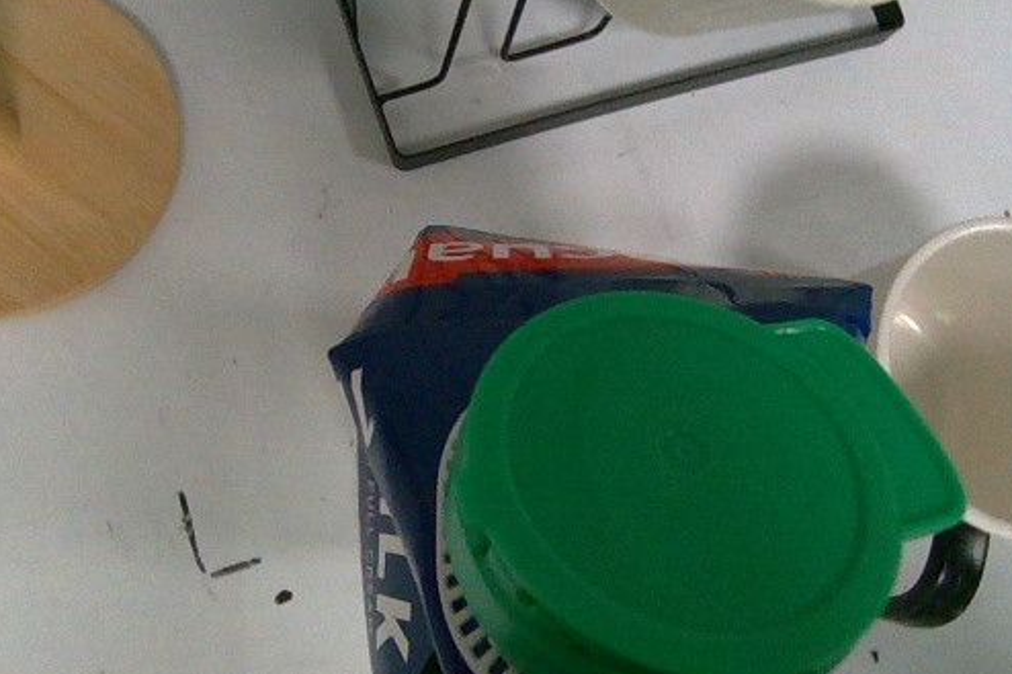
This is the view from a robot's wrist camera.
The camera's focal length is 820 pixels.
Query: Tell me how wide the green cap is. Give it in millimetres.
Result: Around 30 mm across.
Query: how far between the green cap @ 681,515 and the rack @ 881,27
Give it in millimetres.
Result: About 359 mm, straight-line.
